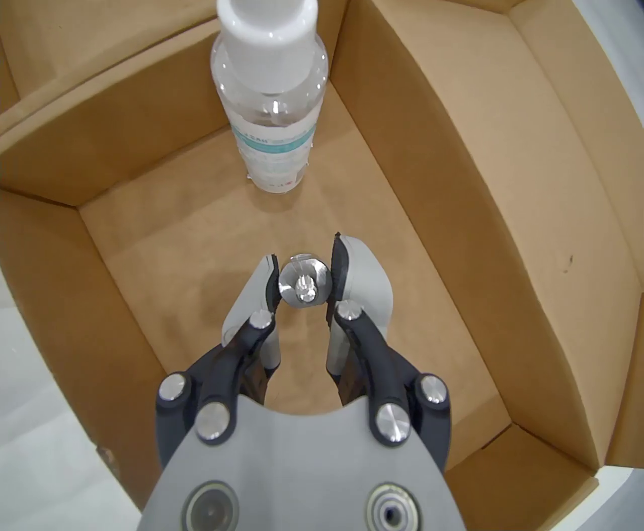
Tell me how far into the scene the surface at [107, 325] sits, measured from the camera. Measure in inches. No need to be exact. 5 in
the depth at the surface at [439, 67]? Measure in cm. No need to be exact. 12 cm
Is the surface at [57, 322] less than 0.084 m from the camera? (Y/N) N
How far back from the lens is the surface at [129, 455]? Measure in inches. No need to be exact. 4 in
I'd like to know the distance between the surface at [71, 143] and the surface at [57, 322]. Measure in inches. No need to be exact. 4 in
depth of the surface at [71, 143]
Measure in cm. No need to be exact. 12 cm
